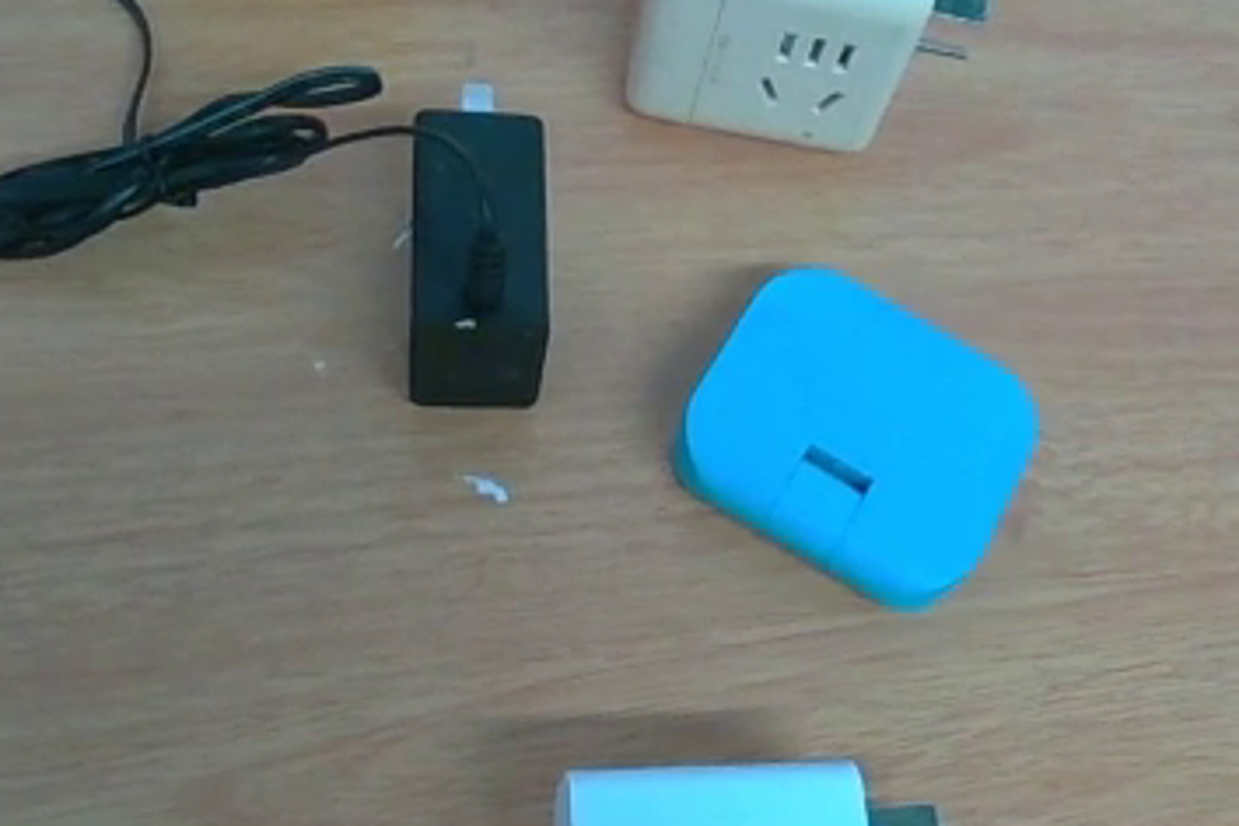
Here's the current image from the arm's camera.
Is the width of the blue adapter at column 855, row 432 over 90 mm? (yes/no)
No
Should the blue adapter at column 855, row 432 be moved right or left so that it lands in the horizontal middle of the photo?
Left
